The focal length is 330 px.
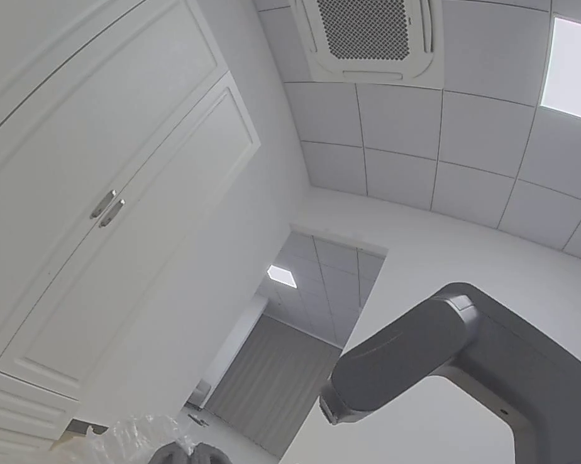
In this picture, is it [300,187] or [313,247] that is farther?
[313,247]

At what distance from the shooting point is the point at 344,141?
9.008 ft

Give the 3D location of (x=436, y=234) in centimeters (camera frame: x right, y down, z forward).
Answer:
(121.8, -0.2, 274.9)

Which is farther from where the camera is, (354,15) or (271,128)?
(271,128)

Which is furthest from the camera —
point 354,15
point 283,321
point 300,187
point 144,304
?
point 283,321

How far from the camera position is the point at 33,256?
0.68 m

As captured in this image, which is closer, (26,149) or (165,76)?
(26,149)

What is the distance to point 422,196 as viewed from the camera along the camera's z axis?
110.97 inches

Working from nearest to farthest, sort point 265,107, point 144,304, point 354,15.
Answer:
point 144,304, point 354,15, point 265,107

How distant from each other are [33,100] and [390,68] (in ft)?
6.54

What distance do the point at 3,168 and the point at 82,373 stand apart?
0.74 metres

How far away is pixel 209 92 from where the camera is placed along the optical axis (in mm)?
1150

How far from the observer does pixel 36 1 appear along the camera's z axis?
21.73 inches

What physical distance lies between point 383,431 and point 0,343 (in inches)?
88.39

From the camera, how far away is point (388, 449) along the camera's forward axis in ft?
6.27

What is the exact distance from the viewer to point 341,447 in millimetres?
1968

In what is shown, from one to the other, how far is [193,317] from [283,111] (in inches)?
68.94

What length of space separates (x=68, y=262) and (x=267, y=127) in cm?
196.2

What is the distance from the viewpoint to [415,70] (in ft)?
6.38

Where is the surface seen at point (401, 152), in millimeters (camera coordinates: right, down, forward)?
(861, -606, 2563)

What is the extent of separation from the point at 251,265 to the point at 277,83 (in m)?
1.46

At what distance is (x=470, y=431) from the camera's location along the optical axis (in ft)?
6.15

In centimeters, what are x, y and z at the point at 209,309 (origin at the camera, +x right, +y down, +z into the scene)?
(-59.6, 58.4, 234.9)
